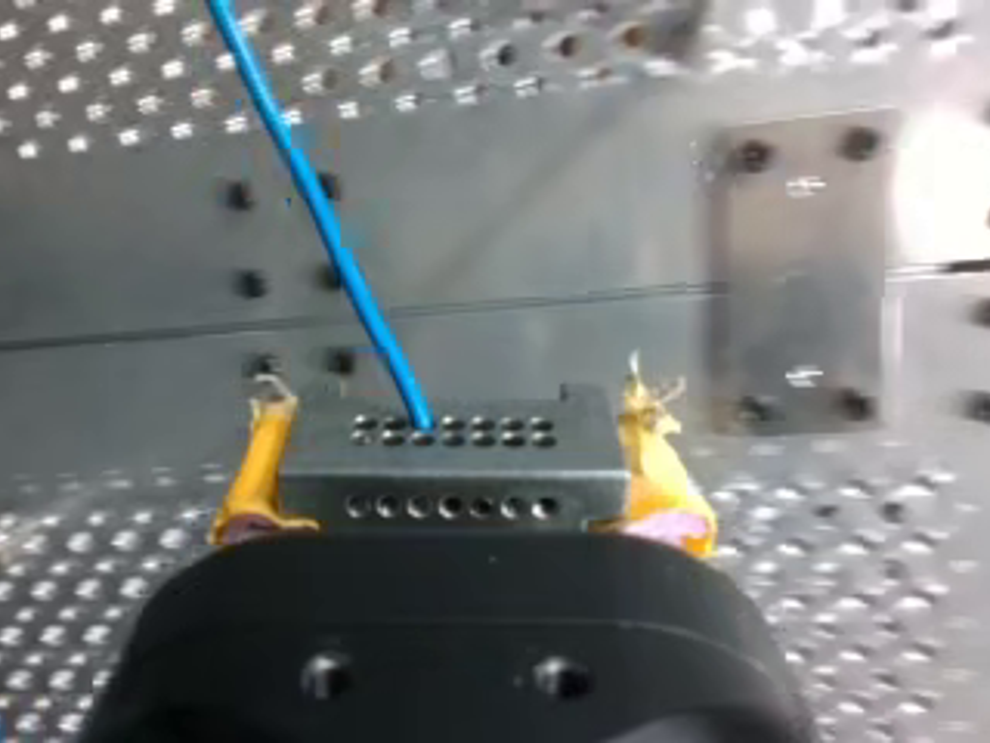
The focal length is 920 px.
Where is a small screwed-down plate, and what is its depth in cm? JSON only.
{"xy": [799, 199], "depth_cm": 29.0}
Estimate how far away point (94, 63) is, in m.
0.324
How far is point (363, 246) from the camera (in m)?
0.322
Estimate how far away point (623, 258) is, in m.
0.307
